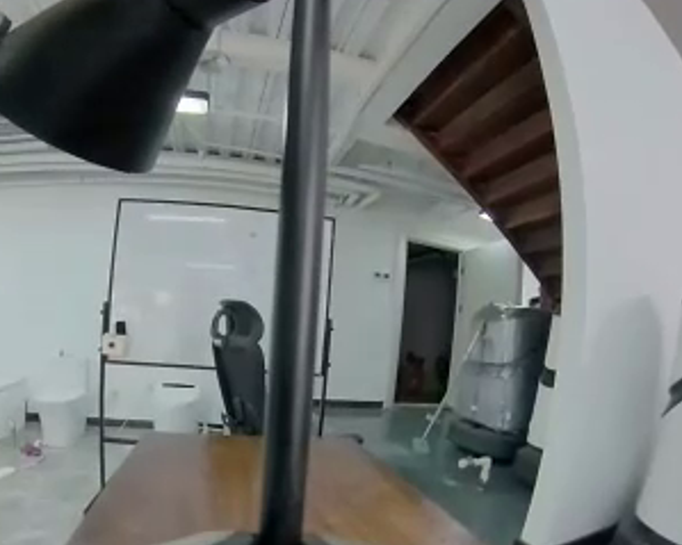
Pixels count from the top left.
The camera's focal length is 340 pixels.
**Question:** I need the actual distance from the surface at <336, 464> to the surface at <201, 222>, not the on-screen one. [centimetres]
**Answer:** 151.1 cm

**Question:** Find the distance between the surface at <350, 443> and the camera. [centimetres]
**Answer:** 89.2 cm

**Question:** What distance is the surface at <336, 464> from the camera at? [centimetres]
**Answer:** 71.8 cm

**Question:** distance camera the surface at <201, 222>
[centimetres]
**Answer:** 180.9 cm

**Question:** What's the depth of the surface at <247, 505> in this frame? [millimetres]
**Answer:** 472 mm

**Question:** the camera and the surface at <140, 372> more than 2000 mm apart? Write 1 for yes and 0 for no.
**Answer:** 1

